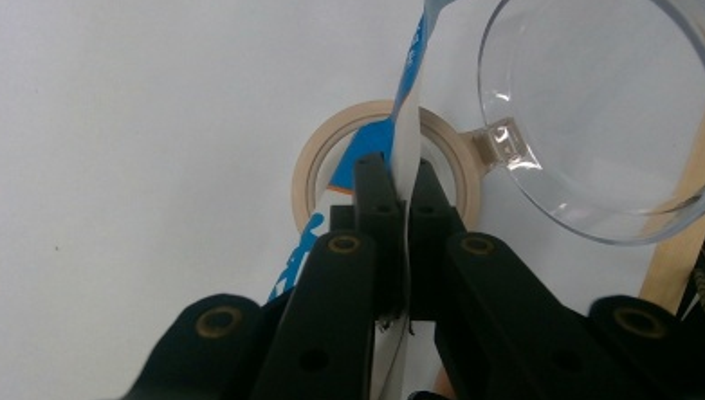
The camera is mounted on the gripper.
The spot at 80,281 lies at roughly 26.0 cm from the camera.
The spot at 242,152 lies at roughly 25.7 cm from the camera.
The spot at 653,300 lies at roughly 25.8 cm from the camera.
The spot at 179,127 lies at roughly 25.8 cm from the camera.
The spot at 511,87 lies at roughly 13.5 cm from the camera.
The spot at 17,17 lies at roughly 25.9 cm from the camera.
